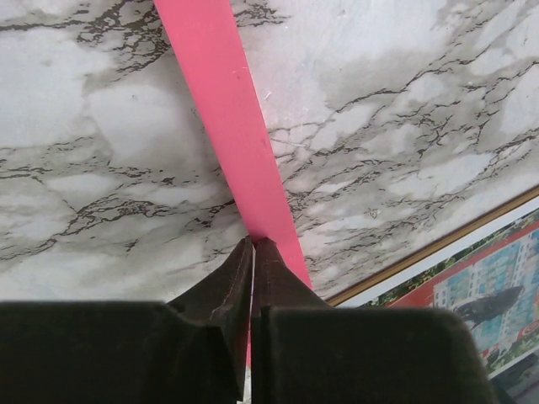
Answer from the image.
Question: How far forward, along the gripper's axis, is the pink bar at (200, 29) from the tips of the jaws?
Answer: The pink bar at (200, 29): 2.5 cm.

Question: Which side of the fingers is the pink bar at (200, 29) on, and how far over?
Answer: Roughly 1.6 cm to the left for the pink bar at (200, 29).

